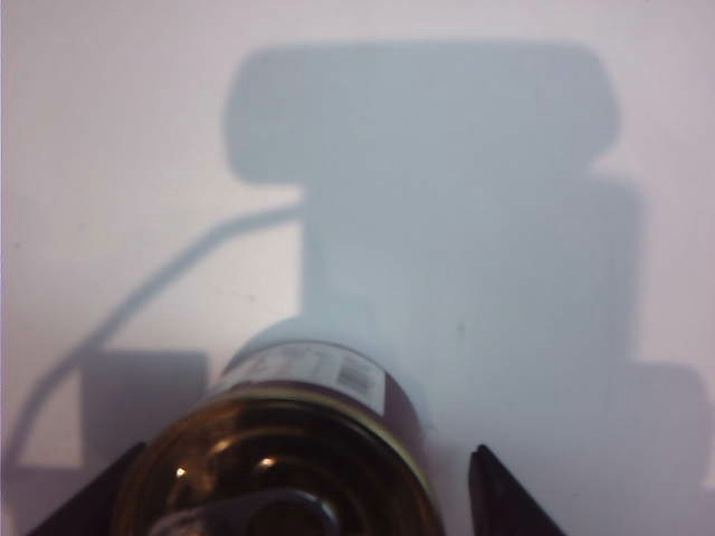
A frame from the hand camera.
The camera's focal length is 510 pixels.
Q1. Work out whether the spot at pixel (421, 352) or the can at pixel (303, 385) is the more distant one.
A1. the spot at pixel (421, 352)

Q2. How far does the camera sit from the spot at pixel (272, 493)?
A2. I'd say 8.1 cm.

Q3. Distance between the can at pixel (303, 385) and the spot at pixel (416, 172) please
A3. My estimate is 5.4 cm.

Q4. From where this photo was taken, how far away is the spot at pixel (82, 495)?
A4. Close to 8.0 cm.

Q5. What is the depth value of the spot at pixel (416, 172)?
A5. Depth: 11.2 cm.

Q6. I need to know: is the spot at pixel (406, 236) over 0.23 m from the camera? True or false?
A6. false

